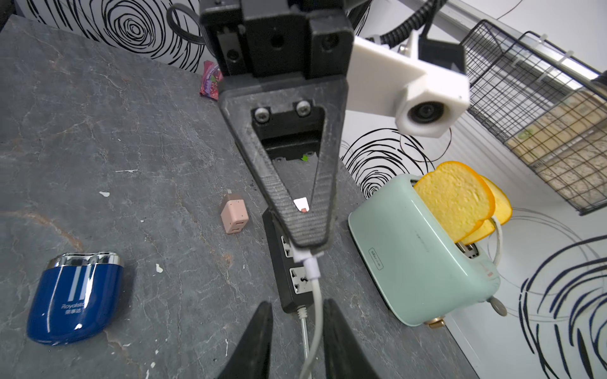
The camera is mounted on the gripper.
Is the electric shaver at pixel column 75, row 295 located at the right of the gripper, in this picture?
no
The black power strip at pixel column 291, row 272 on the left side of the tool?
yes
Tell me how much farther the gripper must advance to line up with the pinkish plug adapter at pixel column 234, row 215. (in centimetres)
19.4 centimetres
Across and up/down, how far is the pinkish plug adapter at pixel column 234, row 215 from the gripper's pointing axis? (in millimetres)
left: 93 millimetres; down: 80 millimetres
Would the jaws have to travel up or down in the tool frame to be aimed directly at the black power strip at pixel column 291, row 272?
down
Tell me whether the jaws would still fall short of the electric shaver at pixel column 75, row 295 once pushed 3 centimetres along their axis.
yes
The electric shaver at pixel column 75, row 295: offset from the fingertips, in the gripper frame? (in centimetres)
left: 19.2 centimetres; down: 7.0 centimetres; forward: 6.0 centimetres
